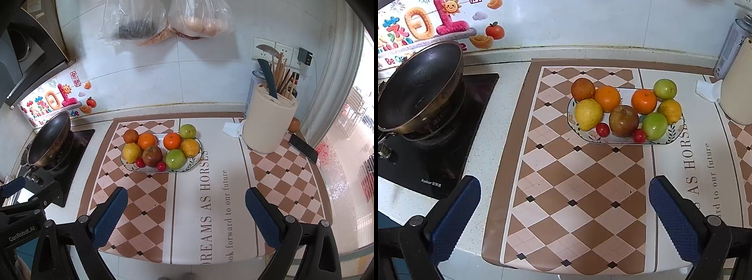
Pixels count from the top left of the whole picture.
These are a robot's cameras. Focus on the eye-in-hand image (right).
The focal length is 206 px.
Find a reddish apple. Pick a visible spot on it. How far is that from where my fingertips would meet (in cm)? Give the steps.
Where the fingertips would meet: at (563, 170), depth ≈ 13.1 cm
Reddish apple: at (624, 121), depth ≈ 39.8 cm
Forward = object depth - fingertip depth = 39.8 - 13.1 = 26.7 cm
Right of the fingertips ≈ 12.1 cm
Down from the fingertips ≈ -2.4 cm
Distance = sqrt(forward^2 + right^2 + down^2) = sqrt(26.7^2 + 12.1^2 + (-2.4)^2) = 29.4 cm
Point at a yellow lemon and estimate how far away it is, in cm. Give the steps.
Location: (588, 115)
Opposite edges: (582, 100), (594, 127)
Apparent size = sqrt((594 - 582)^2 + (127 - 100)^2) = 30 px
Actual size ≈ 6.3 cm
Depth = focal length * actual size / apparent size = 206 * 6.3 / 30 = 43.3 cm
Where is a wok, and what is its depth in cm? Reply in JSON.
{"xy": [418, 87], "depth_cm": 51.1}
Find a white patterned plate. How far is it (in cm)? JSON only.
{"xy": [676, 133], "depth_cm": 41.0}
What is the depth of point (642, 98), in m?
0.440
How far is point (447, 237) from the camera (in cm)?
6.9
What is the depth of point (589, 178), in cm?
39.9
